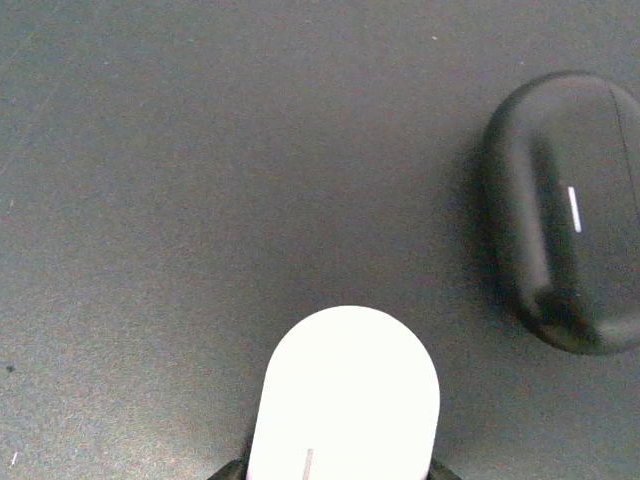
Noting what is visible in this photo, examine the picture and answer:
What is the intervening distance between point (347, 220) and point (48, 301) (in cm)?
8.1

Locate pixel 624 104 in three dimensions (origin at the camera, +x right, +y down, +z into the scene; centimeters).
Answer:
(6.8, -3.0, 9.5)

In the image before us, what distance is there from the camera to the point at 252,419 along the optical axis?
11.1 centimetres

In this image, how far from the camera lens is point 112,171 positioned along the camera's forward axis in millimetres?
115

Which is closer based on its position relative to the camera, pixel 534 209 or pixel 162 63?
pixel 534 209

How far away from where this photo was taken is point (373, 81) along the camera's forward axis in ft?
0.388

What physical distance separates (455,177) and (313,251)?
0.043m

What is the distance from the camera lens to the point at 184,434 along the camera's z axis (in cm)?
11.1

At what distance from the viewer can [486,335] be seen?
11.4 centimetres

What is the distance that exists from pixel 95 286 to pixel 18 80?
0.060 m

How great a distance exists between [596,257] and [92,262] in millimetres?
121

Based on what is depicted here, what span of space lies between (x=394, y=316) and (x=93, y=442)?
8.4 cm

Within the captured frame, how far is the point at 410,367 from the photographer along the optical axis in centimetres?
9.8

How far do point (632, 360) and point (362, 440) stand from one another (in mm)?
78

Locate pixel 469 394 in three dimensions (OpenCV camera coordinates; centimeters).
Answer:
(3.9, 4.0, 11.2)

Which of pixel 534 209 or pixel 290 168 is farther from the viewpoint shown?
pixel 290 168

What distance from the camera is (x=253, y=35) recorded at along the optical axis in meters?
0.119

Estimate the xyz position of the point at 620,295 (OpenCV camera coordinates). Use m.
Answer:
(0.064, 0.012, 0.091)

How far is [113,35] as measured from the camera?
0.388 ft

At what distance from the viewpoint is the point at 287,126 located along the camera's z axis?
11.7cm
